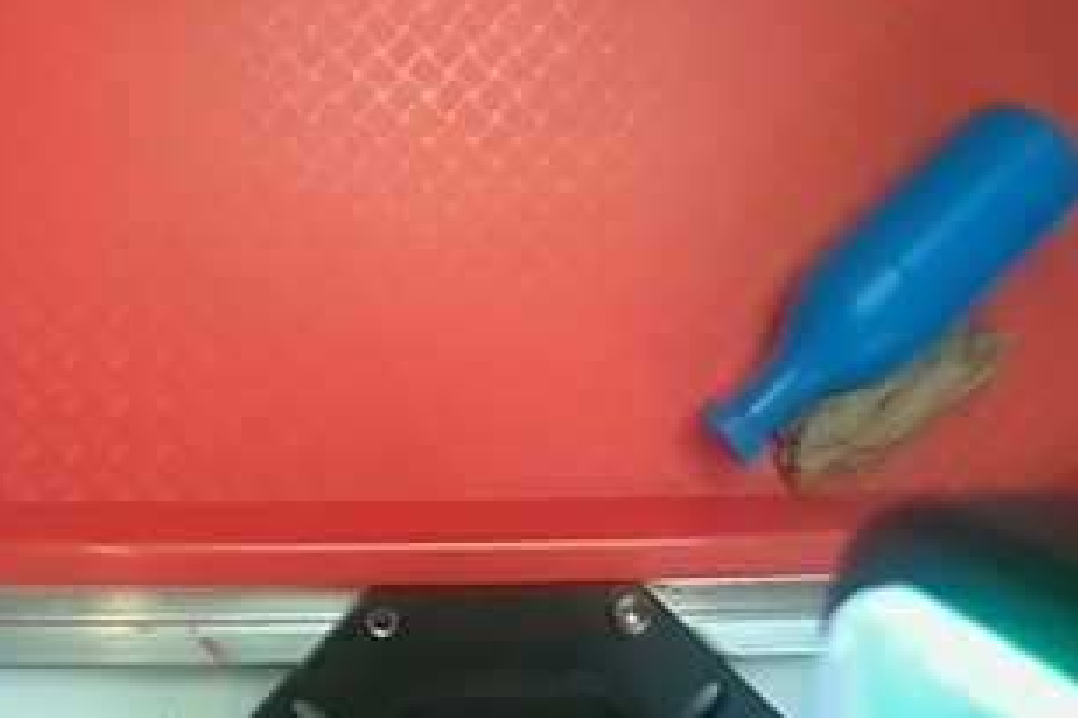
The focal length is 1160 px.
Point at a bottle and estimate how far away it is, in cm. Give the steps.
Location: (992, 194)
Edge pixels: (731, 451), (1055, 127)
Apparent size = √((1055 - 731)² + (451 - 127)²) = 458 px
Physical size ≈ 11.2 cm
Depth = focal length × physical size / apparent size = 1160 × 11.2 / 458 = 28.4 cm
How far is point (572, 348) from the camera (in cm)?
28.7
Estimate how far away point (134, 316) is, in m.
0.285
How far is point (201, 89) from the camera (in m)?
0.290
